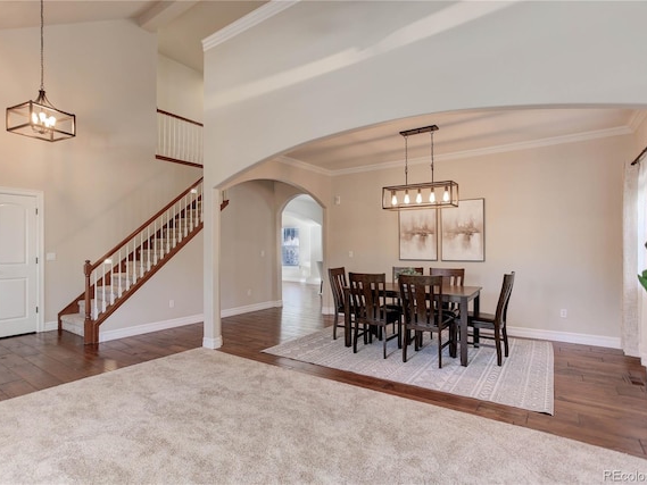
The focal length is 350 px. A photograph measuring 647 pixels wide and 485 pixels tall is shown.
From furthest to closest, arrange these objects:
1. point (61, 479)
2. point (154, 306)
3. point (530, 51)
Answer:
point (154, 306) → point (530, 51) → point (61, 479)

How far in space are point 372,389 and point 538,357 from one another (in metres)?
2.34

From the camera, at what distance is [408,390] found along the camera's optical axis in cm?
335

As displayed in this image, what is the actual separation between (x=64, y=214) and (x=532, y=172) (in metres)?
7.43

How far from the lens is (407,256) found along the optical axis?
6442 mm

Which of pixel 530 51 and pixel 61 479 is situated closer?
pixel 61 479

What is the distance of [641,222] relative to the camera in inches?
161

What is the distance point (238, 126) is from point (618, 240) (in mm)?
5234

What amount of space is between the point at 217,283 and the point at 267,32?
3.20 m

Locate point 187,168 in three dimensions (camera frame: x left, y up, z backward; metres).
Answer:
(2.94, 1.59, -7.50)

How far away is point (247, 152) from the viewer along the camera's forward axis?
14.2 ft

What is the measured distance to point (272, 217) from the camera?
27.0ft

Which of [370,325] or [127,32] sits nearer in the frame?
[370,325]

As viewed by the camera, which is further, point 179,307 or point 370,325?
point 179,307

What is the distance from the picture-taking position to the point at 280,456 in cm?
226

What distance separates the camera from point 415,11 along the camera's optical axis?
3127 mm

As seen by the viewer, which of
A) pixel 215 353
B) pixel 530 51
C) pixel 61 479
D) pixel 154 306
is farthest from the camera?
pixel 154 306

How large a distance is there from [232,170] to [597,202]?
195 inches

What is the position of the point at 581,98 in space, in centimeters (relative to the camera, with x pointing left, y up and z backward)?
(-177, 99, -248)

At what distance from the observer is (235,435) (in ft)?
8.17

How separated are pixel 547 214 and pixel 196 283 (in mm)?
5761

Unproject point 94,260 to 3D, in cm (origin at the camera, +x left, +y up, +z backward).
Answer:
(402, -32, -609)

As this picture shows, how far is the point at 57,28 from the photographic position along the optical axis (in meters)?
5.51
